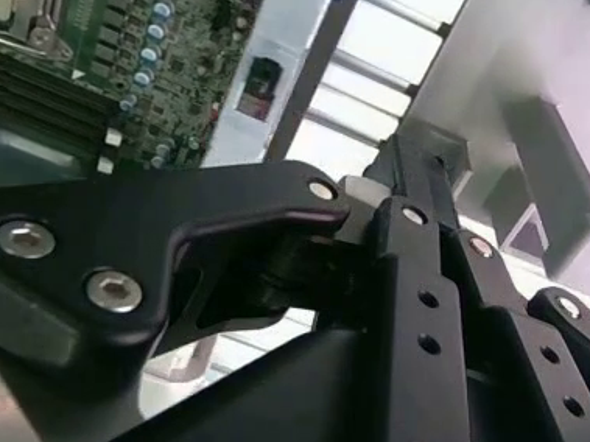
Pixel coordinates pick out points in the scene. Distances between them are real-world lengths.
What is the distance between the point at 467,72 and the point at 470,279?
9.94 inches

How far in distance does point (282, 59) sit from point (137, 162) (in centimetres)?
22.4

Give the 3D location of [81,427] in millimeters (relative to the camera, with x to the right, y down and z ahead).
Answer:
(-24, 23, 72)

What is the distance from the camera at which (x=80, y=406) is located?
0.243 feet

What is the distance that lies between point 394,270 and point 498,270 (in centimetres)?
3.4

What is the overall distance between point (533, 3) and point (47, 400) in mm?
314

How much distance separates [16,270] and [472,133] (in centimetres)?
32.0

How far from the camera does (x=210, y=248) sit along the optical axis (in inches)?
3.83

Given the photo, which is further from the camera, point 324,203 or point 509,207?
point 509,207

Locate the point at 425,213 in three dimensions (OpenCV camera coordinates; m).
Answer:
(0.027, -0.001, 0.125)

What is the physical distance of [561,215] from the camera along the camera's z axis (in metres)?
0.257

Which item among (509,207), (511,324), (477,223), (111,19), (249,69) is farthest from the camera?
(477,223)

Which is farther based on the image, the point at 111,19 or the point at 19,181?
the point at 19,181

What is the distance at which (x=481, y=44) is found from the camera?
328 millimetres

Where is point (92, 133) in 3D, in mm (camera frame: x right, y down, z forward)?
(-118, -52, 376)

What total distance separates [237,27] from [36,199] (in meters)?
0.263

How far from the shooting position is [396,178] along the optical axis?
0.143 meters

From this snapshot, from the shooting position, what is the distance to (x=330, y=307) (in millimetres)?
116

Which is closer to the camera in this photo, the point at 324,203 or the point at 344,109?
the point at 324,203

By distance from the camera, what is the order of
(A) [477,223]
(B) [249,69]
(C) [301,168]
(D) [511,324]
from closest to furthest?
(D) [511,324] → (C) [301,168] → (B) [249,69] → (A) [477,223]

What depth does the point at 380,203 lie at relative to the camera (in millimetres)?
132

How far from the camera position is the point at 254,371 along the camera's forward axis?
0.079 meters

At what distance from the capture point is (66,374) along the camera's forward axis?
0.240 ft
